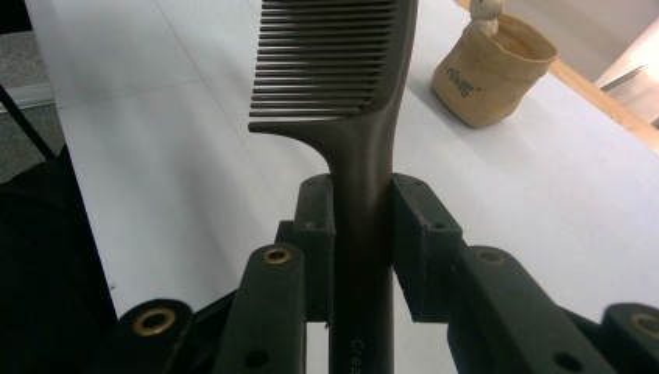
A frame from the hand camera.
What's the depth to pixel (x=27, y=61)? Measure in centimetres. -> about 118.1 centimetres
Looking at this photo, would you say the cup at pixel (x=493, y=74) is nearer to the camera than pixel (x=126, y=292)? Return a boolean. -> false
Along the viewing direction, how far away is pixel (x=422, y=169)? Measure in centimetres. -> about 28.1 centimetres
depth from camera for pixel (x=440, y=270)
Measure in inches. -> about 2.8 inches
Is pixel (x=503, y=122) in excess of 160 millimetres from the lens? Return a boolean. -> true
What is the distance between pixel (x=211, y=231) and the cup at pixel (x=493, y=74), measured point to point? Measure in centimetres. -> about 25.3 centimetres
